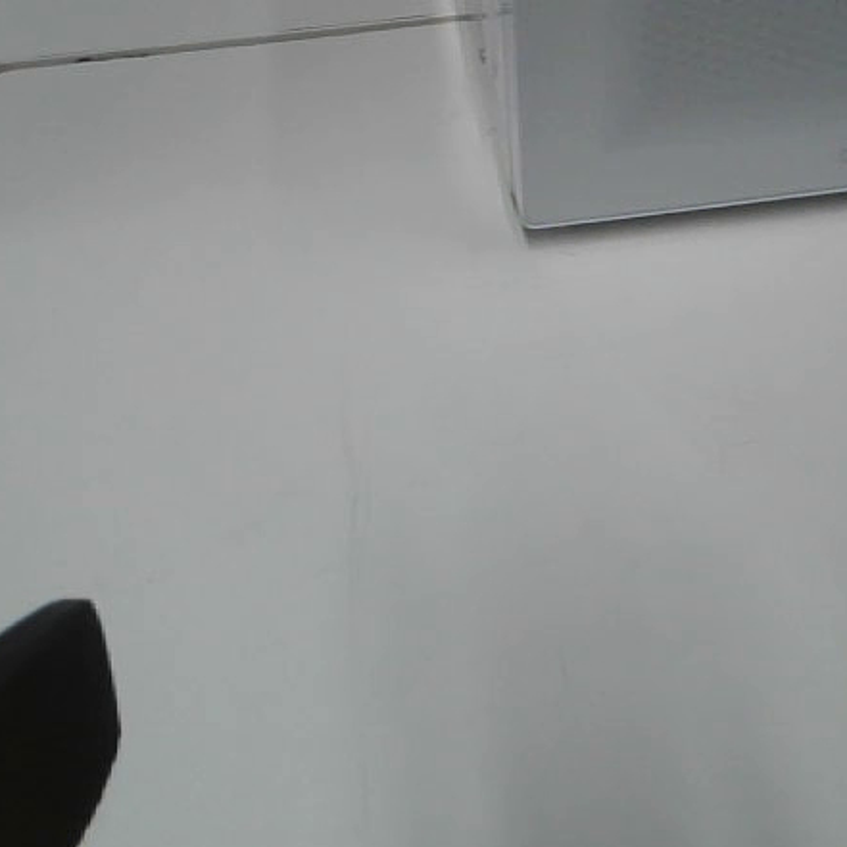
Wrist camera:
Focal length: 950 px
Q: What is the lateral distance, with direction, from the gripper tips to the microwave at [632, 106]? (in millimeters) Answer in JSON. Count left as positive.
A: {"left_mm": -72}
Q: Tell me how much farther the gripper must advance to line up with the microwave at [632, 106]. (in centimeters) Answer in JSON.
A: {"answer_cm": 38}
